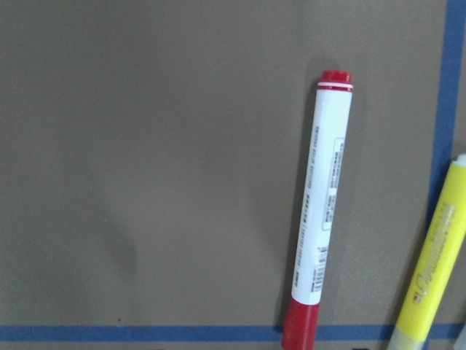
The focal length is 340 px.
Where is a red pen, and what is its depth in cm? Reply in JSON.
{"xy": [321, 211], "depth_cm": 16.4}
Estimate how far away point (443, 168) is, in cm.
17.2
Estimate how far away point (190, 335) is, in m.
0.20
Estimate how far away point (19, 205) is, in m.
0.18
